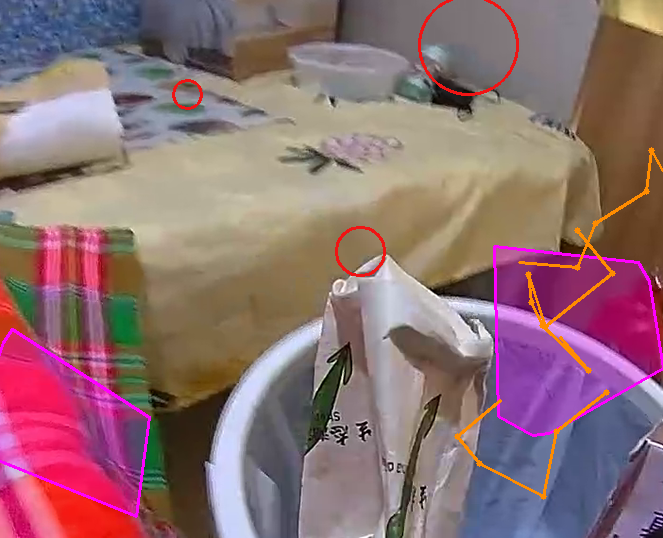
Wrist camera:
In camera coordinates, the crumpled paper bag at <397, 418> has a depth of 12 centimetres.
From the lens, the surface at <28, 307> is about 40 centimetres away.
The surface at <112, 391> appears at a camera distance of 40 centimetres.
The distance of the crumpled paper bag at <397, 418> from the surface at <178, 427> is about 54 centimetres.
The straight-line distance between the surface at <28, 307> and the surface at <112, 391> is 10 centimetres.
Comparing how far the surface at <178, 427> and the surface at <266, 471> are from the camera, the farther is the surface at <178, 427>.
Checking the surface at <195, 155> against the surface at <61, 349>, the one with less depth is the surface at <61, 349>.
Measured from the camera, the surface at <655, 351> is 90 centimetres away.
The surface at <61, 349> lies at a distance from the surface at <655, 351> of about 91 centimetres.
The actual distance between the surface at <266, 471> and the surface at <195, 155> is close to 56 centimetres.
